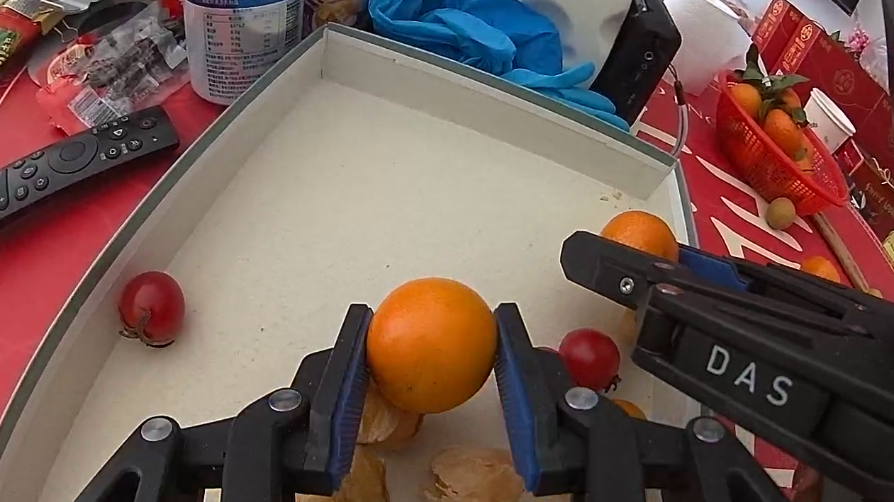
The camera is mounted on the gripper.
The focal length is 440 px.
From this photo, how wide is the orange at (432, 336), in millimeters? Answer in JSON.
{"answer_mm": 31}
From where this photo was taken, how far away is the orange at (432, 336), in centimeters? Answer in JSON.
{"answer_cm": 9.5}
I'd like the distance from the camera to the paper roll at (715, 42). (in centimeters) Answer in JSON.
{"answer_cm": 33.5}
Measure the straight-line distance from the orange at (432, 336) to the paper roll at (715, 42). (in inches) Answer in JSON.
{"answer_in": 16.2}
